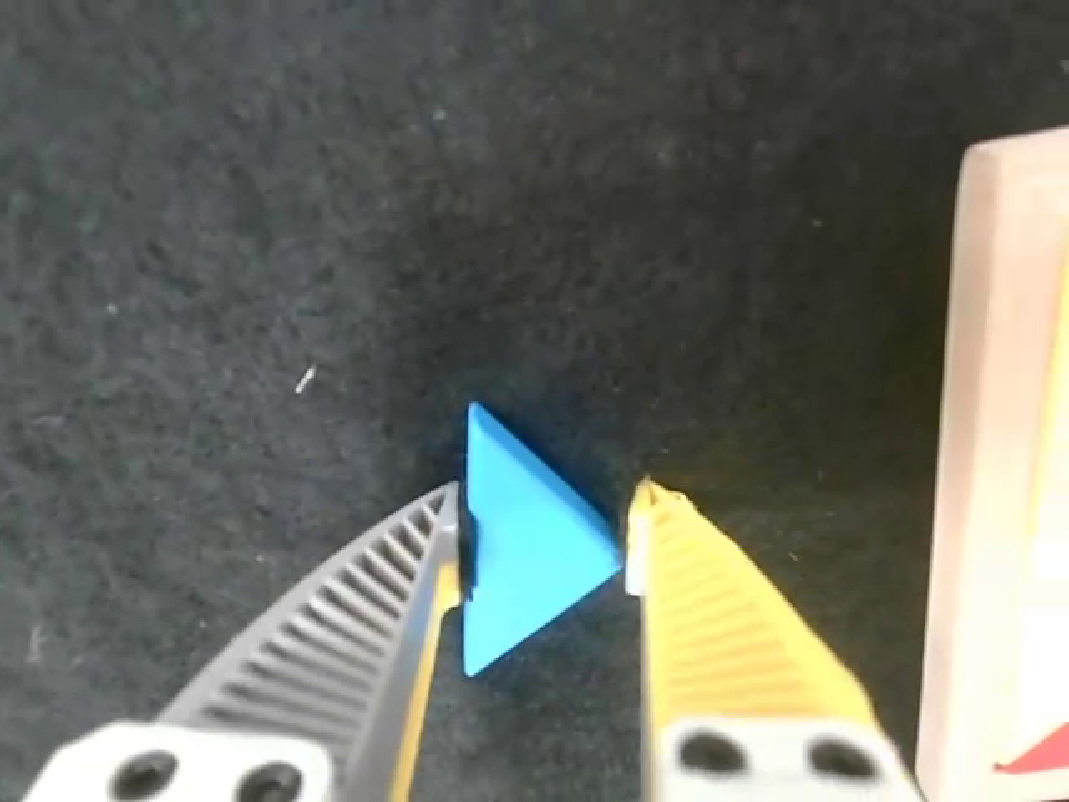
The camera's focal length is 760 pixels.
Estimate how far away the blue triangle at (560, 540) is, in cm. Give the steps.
Real size ≈ 1.9 cm
Edges: (477, 539), (612, 542)
Apparent size = √((612 − 477)² + (542 − 539)²) = 135 px
Depth = focal length × real size / apparent size = 760 × 1.9 / 135 = 10.7 cm
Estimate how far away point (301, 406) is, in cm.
10.4
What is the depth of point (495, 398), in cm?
10.4
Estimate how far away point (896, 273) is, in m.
0.10
